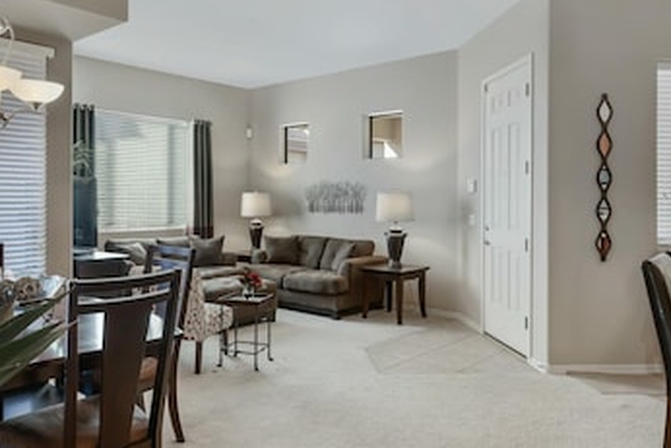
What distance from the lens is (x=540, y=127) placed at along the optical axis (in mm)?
4461

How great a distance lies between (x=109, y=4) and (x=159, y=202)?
12.5 ft

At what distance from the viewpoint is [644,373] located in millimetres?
4430

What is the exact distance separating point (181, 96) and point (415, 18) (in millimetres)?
3366

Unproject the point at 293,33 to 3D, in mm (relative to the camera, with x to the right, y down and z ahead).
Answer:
(-408, -1804, 5498)

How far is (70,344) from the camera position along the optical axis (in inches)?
73.0

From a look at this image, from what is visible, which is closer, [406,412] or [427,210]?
[406,412]

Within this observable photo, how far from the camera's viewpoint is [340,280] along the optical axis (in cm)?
612

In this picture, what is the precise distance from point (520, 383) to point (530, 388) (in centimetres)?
12

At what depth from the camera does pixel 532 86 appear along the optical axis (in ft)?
14.9

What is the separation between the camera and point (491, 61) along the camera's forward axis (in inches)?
209

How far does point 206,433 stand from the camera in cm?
316

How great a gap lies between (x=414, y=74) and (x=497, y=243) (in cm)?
230

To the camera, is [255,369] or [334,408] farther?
[255,369]

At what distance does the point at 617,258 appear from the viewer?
14.5 ft

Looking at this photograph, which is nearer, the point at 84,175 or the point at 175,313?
the point at 175,313

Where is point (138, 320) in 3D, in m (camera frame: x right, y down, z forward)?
(-0.68, 0.33, 1.98)

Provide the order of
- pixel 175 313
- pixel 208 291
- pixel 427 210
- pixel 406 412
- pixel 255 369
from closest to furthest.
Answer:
pixel 175 313
pixel 406 412
pixel 255 369
pixel 208 291
pixel 427 210

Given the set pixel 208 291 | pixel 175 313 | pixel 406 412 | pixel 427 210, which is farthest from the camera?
pixel 427 210

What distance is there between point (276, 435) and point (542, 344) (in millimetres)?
2259

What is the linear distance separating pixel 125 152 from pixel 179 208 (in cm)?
104

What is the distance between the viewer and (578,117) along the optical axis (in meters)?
4.35

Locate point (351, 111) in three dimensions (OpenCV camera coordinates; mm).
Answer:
(177, -1376, 7182)
